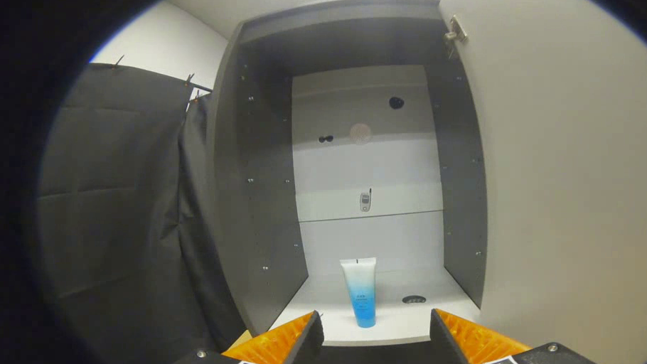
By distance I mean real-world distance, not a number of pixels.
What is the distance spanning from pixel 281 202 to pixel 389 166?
25.8cm

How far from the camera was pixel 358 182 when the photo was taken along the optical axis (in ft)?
1.738

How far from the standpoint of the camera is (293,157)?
1.864ft

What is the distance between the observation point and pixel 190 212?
88.2 cm

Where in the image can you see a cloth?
[124,213]

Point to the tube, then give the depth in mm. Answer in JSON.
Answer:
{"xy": [360, 292], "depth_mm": 285}

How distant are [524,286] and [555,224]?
0.085 meters

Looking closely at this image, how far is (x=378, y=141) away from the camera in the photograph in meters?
0.531

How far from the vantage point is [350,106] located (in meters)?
0.555

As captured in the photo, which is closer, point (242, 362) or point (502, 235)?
point (242, 362)

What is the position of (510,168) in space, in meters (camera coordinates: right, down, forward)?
(0.181, -0.023, 0.177)

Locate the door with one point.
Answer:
(579, 185)

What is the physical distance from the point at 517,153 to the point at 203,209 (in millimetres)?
1004

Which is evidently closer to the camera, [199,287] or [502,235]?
[502,235]

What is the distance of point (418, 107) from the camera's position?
0.520 meters

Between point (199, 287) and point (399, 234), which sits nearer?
point (399, 234)

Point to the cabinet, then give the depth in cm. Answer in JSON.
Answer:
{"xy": [259, 185], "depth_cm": 39.2}

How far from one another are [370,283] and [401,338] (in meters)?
0.108

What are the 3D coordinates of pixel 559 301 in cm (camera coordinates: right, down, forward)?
(17.6, 10.0, 8.2)

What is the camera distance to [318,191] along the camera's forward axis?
0.546m

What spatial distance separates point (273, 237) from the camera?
0.408 m
